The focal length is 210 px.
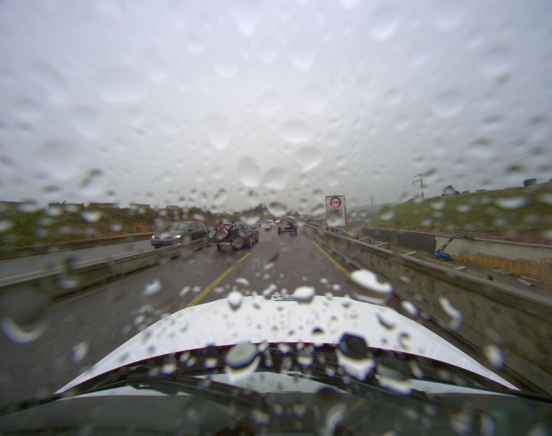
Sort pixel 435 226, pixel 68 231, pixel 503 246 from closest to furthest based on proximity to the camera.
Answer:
pixel 68 231 → pixel 503 246 → pixel 435 226

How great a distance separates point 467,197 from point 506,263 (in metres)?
47.8

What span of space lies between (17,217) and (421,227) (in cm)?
9006

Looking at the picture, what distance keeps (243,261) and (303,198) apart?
20.7ft

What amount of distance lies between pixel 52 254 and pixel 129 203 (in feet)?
88.9

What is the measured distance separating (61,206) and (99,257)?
19750 millimetres

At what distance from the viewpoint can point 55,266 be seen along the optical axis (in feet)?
23.7

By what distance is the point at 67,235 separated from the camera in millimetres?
17339

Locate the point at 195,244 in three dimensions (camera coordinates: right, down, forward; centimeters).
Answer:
(-369, 119, 899)

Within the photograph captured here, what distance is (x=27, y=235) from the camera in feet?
49.5

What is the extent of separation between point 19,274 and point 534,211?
66.7 meters

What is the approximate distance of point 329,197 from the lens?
44.4 feet

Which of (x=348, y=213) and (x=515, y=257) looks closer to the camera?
(x=348, y=213)

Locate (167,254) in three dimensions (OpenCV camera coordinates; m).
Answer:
(-4.40, 1.47, 8.12)

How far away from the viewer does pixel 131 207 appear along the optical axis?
3322 cm

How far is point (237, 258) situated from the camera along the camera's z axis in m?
9.30

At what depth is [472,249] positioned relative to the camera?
44349 mm

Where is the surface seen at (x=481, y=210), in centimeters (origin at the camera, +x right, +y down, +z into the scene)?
(5264, -157, 5388)

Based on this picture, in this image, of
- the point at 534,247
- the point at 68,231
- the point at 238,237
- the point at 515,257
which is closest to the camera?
the point at 238,237

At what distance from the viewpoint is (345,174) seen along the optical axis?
43.1ft

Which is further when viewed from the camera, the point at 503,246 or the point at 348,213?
the point at 503,246

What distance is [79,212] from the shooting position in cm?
2317
